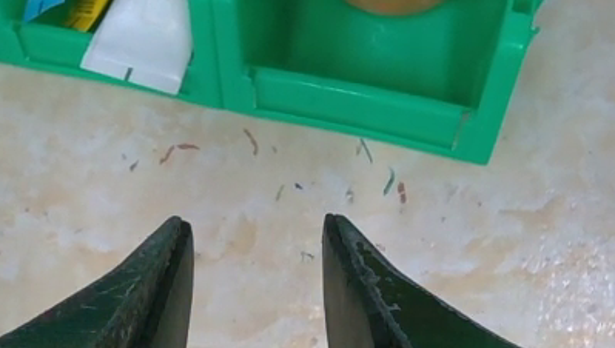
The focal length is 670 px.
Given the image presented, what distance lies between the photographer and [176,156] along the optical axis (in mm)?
344

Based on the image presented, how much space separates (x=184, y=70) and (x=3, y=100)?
0.451 ft

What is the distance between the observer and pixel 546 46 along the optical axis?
31.3 centimetres

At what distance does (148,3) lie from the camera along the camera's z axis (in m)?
0.295

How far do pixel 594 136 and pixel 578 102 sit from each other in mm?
17

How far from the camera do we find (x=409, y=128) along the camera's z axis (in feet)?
0.939

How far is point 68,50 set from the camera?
1.024ft

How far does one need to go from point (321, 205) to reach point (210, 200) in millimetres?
57

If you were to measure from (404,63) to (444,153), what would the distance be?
5.7 centimetres

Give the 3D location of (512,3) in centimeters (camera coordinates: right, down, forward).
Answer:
(7.3, -6.1, 24.0)

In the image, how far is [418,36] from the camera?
32.1cm

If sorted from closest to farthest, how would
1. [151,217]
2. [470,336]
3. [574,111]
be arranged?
[470,336] → [574,111] → [151,217]

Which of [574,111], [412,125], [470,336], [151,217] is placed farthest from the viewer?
[151,217]

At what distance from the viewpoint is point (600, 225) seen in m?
0.305

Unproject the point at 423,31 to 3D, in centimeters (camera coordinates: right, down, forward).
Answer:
(5.5, -6.9, 32.1)

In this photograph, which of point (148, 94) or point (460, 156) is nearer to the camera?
point (460, 156)

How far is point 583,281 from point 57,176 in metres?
0.268

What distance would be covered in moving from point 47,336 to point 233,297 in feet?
0.844

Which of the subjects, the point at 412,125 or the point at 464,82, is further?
the point at 464,82

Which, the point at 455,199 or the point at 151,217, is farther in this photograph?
the point at 151,217

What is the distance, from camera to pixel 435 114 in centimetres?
27.8

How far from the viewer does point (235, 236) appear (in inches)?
13.24

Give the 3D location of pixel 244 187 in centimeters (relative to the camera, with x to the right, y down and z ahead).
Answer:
(-3.2, 0.6, 33.6)
